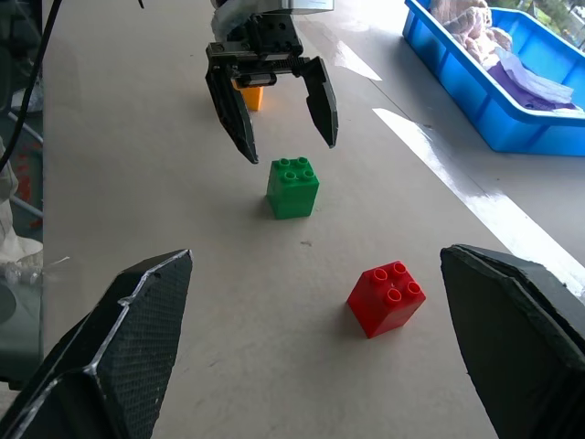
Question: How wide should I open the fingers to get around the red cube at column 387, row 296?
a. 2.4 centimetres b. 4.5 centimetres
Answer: b

